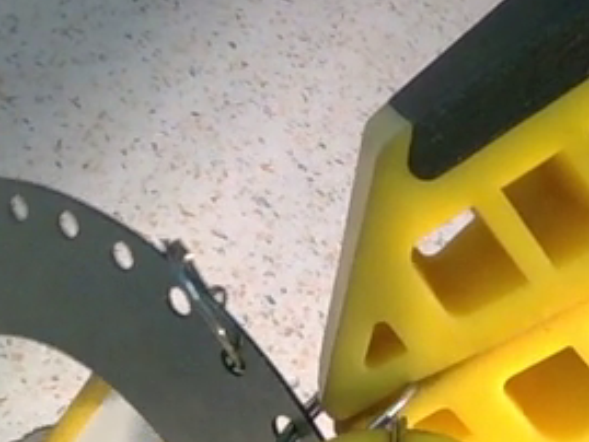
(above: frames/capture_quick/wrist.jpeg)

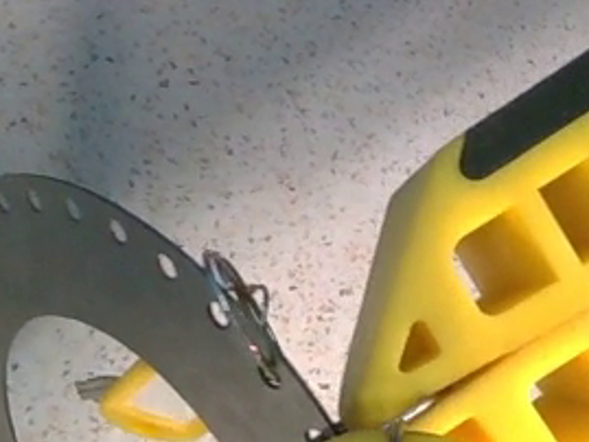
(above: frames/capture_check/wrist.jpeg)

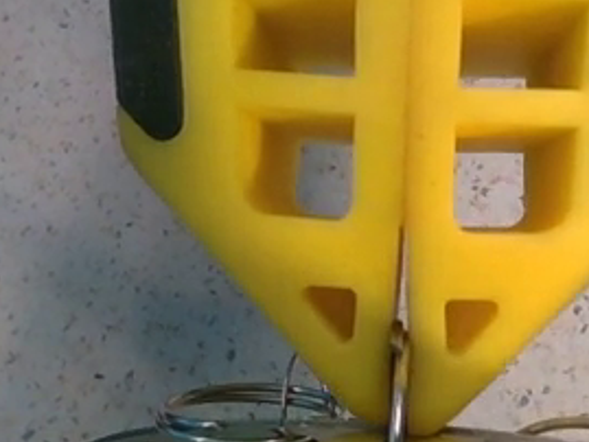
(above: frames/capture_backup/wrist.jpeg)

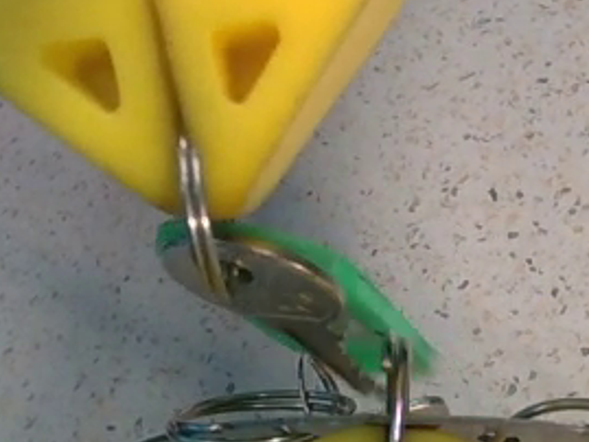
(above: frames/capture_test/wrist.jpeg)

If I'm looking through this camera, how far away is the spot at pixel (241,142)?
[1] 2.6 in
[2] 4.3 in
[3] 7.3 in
1
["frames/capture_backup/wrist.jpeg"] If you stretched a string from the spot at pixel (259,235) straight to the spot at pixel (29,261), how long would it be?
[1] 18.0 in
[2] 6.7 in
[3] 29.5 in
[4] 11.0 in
4
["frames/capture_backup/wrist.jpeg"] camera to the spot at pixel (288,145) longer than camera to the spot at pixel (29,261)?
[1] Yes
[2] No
2
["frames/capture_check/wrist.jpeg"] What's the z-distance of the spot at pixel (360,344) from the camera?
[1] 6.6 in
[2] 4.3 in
2
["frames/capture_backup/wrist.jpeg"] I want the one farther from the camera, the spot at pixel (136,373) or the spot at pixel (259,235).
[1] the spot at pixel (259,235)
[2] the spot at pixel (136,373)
2
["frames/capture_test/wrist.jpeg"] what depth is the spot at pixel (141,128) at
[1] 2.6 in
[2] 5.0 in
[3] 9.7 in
1
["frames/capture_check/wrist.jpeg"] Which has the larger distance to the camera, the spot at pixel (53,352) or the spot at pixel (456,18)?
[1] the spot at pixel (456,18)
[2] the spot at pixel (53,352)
1
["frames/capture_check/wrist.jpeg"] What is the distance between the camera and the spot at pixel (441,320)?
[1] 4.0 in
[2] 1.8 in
1
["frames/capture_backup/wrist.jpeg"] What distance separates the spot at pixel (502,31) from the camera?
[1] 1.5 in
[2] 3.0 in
2
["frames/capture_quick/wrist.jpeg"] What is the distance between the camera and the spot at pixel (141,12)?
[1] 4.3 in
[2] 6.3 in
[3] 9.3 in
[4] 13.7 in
4
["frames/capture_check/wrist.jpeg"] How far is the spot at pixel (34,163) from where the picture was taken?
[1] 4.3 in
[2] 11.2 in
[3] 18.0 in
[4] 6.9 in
2
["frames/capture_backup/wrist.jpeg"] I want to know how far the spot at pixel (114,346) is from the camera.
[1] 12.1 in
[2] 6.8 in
1
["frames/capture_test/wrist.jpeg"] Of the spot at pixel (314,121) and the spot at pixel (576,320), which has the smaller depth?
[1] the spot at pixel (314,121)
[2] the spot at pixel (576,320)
1
